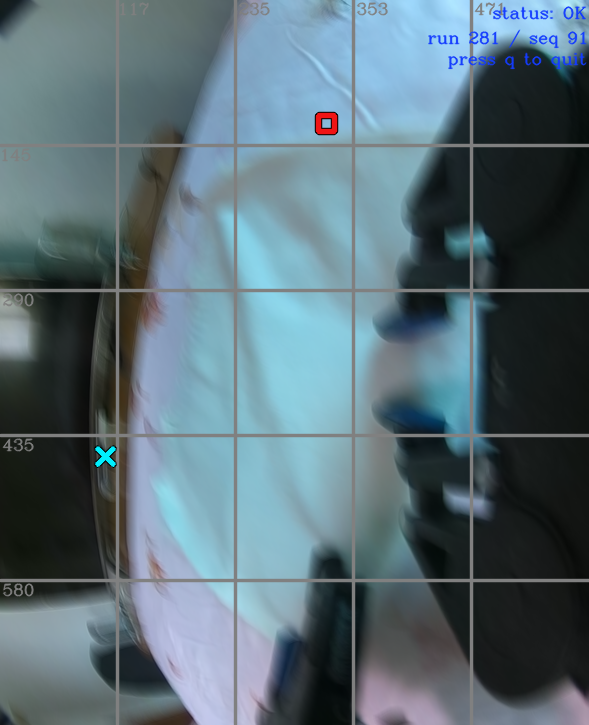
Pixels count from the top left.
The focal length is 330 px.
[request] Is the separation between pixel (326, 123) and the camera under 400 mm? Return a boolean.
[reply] True
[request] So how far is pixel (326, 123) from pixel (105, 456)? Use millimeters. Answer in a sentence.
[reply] From pixel (326, 123) to pixel (105, 456) it is 1027 mm.
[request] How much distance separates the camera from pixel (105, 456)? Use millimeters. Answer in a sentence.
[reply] From the viewpoint of this photo, pixel (105, 456) is 878 mm away.
